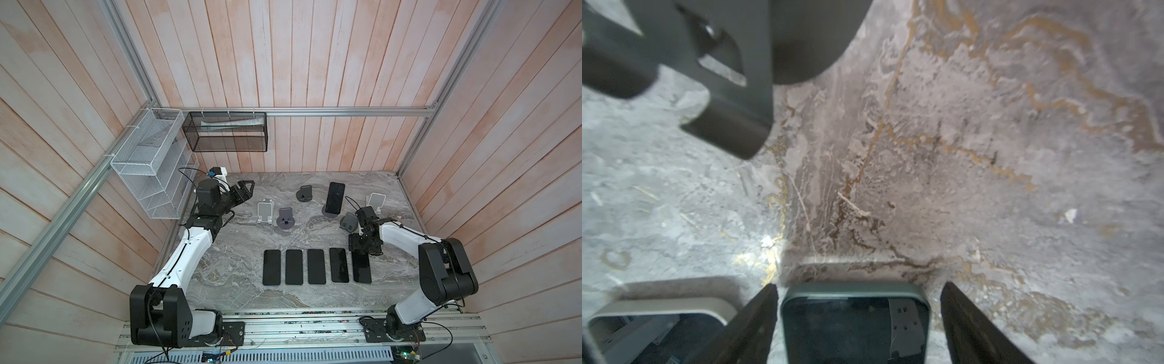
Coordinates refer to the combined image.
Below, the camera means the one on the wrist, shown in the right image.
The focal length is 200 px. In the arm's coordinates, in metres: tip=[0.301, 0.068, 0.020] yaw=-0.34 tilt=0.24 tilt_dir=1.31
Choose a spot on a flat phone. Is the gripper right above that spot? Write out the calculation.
Flat phone: pixel (855, 328)
Going straight down, the gripper lands at: (856, 293)
Offset right in the image ≈ 0.000 m
Offset up in the image ≈ -0.017 m
Image right, in the arm's axes = (cos(yaw), sin(yaw)) = (cos(-0.34), sin(-0.34)) = (0.943, -0.333)
Image up, in the arm's axes = (-sin(yaw), cos(yaw)) = (0.333, 0.943)
Move = offset right × image right + offset up × image up = 0.000 × (0.943, -0.333) + (-0.017) × (0.333, 0.943) = (-0.006, -0.016) m
New position = tip + move = (0.301, 0.068) + (-0.006, -0.016) = (0.295, 0.052) m
Distance to move = √((-0.006)² + (-0.016)²) = 0.017 m
Lined up (within 0.02 m)? 0.017 < 0.02, so yes
